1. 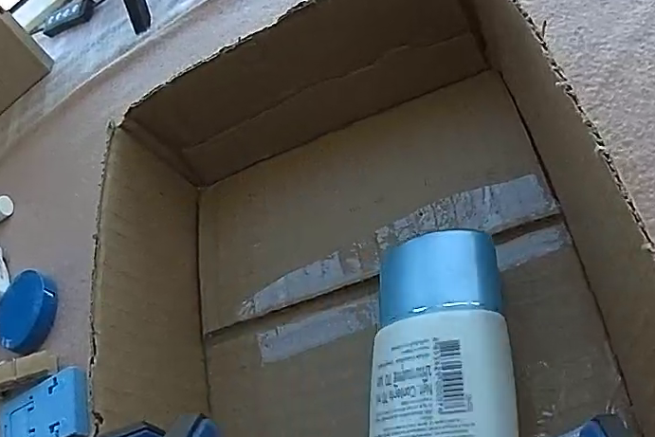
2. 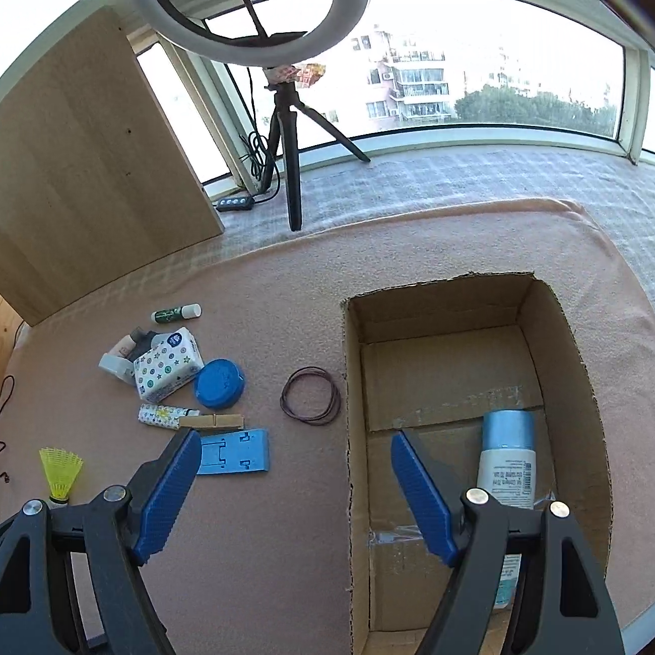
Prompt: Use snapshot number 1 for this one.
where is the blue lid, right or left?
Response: right

